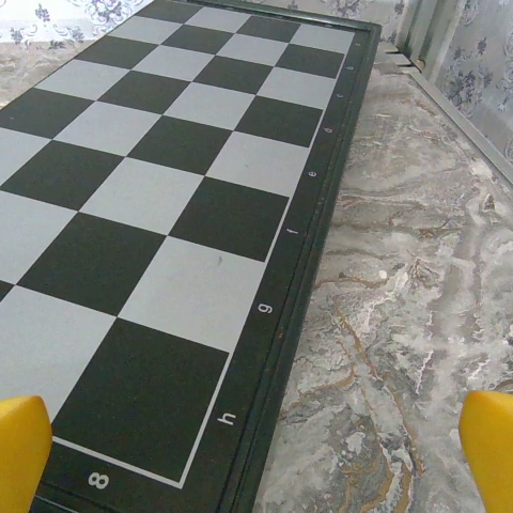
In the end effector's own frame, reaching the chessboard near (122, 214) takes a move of 5cm left, 1cm up and 9cm forward.
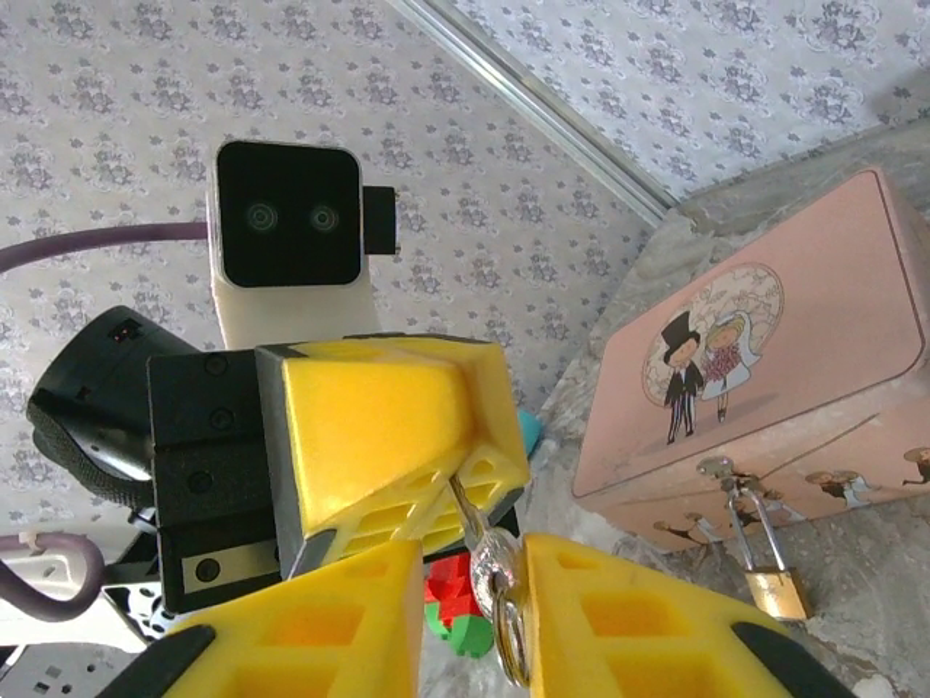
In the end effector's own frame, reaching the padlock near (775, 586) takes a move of 17cm right, 18cm down and 15cm forward.
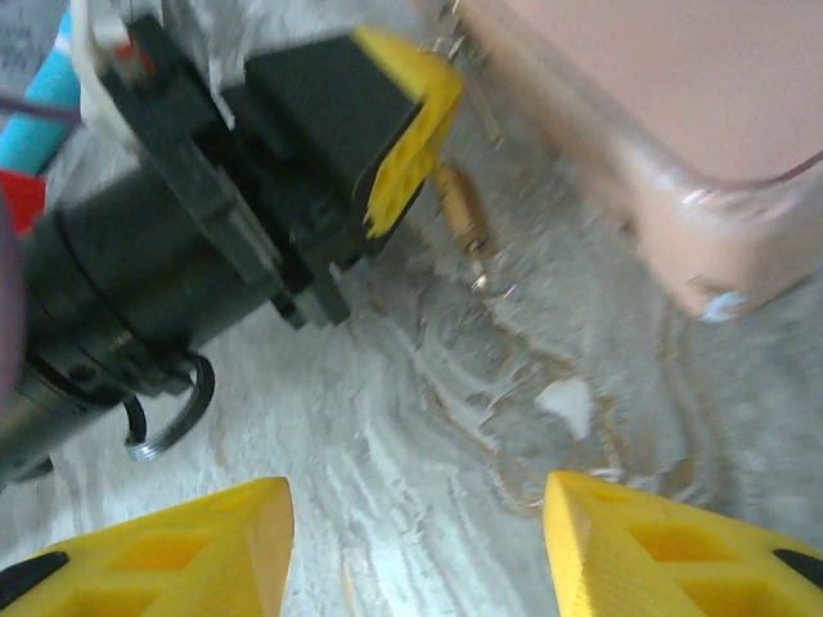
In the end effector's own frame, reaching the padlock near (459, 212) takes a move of 1cm right, 3cm up and 10cm forward.
